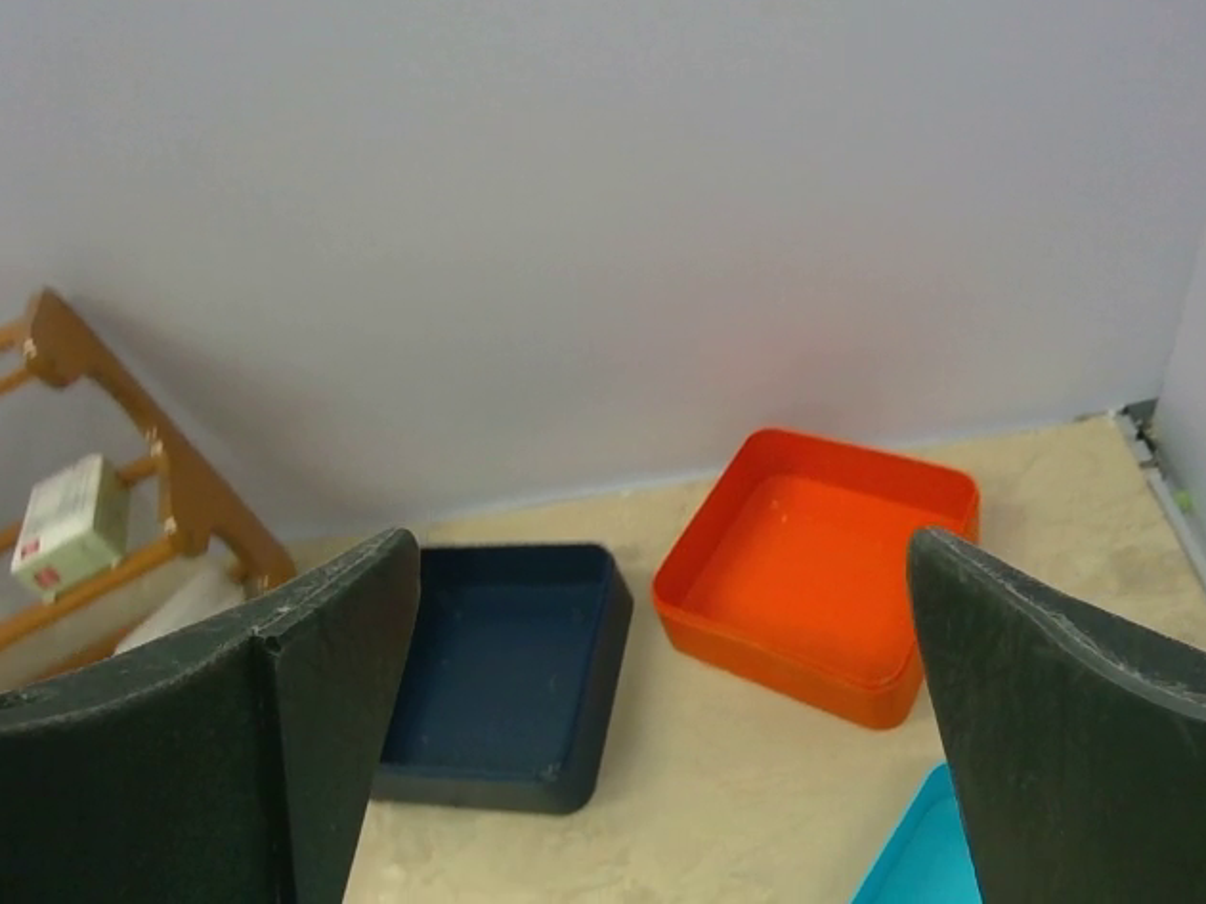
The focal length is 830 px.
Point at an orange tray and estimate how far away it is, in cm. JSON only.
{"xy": [780, 580], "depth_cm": 62.9}
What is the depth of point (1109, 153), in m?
0.527
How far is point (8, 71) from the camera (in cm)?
48.8
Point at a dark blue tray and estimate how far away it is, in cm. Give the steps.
Pixel: (499, 727)
Opposite edges: (479, 807), (535, 545)
Size in the image = √((535 − 479)² + (807 − 545)²) = 268 px
Actual size ≈ 19.6 cm
Distance = focal length × actual size / size in the image = 830 × 19.6 / 268 = 60.7 cm
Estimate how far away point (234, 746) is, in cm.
8.6
